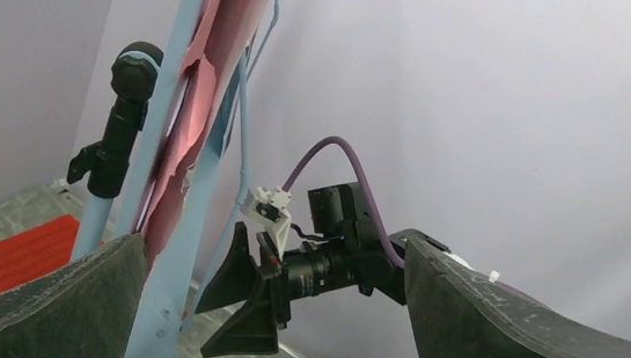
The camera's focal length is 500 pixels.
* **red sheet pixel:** (x=235, y=12)
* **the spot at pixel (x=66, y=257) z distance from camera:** 81.4 cm
